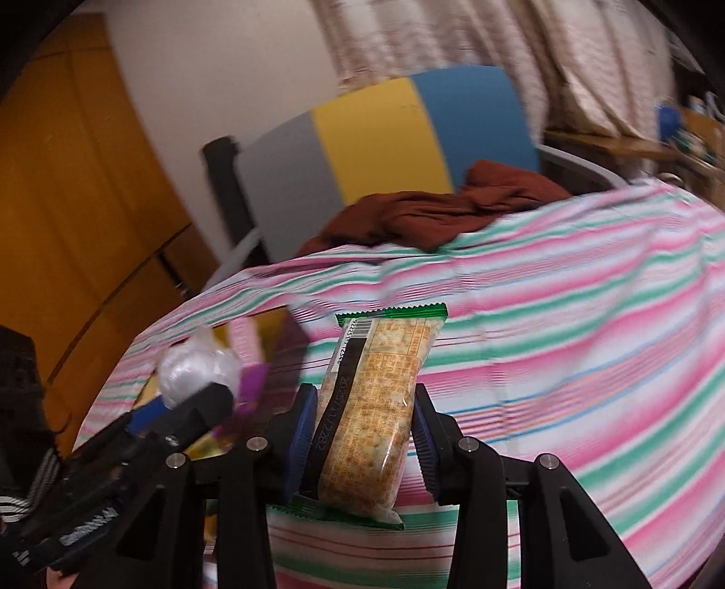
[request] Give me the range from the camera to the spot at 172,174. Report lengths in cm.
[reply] 111.1
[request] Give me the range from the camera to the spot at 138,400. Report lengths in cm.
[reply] 30.0
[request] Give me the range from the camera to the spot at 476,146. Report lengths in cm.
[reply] 76.6
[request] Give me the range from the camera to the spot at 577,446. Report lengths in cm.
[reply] 13.3
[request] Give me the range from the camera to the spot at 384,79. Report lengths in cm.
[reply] 82.0
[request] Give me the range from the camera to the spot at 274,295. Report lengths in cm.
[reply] 43.8
